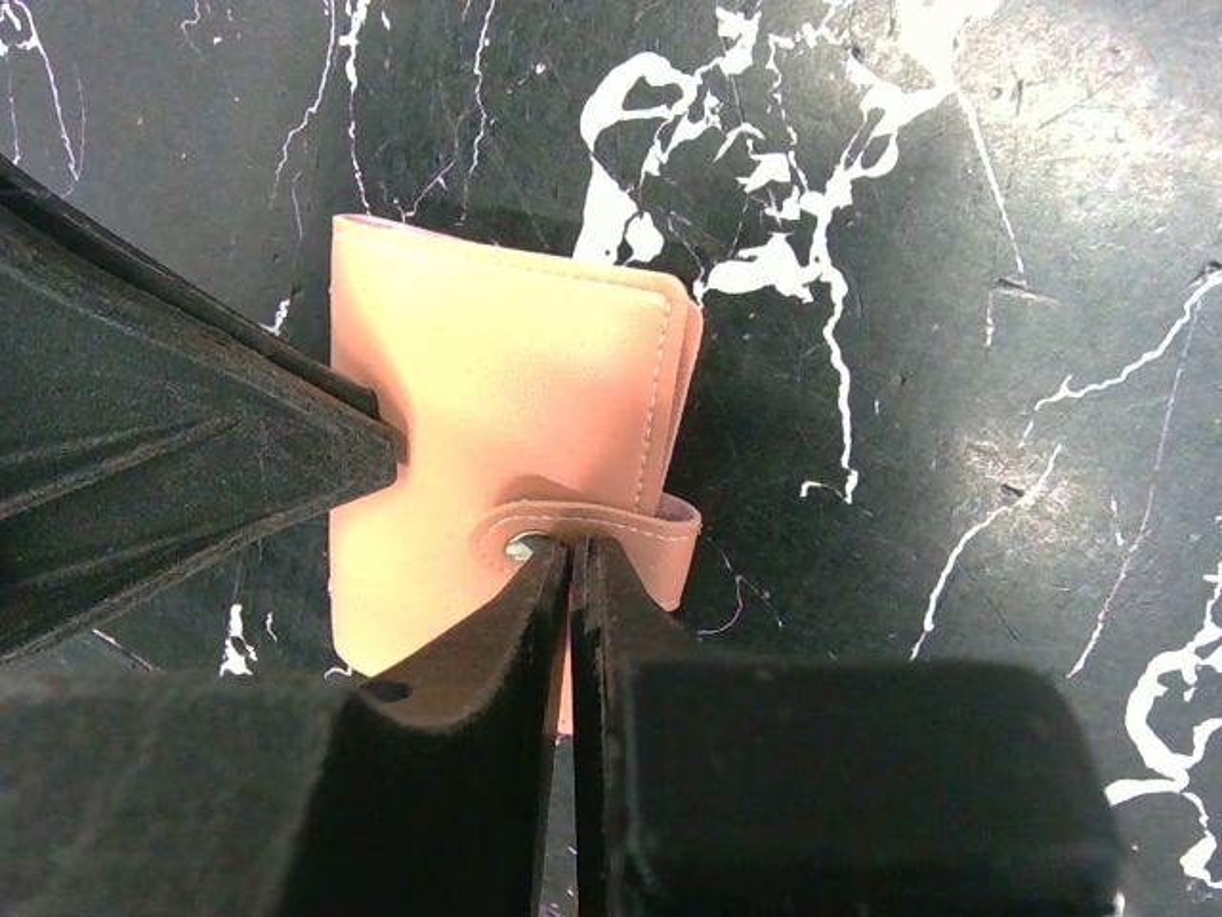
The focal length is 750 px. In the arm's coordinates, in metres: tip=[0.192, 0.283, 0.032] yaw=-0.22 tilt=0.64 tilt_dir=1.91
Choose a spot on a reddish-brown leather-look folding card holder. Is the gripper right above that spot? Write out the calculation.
Reddish-brown leather-look folding card holder: at (527, 373)
Spot straight below the gripper: (571, 550)
Gap right in the image ~ -0.009 m
Gap up in the image ~ 0.034 m
Image right, in the arm's axes = (cos(yaw), sin(yaw)) = (cos(-0.22), sin(-0.22)) = (0.976, -0.218)
Image up, in the arm's axes = (-sin(yaw), cos(yaw)) = (0.218, 0.976)
Move = gap right * image right + gap up * image up = -0.009 * (0.976, -0.218) + 0.034 * (0.218, 0.976) = (-0.001, 0.035) m
New position = tip + move = (0.192, 0.283) + (-0.001, 0.035) = (0.191, 0.318) m
Length of the move = sqrt((-0.001)**2 + 0.035**2) = 0.035 m
Lined up (within 0.02 m)? 0.035 >= 0.02, so no
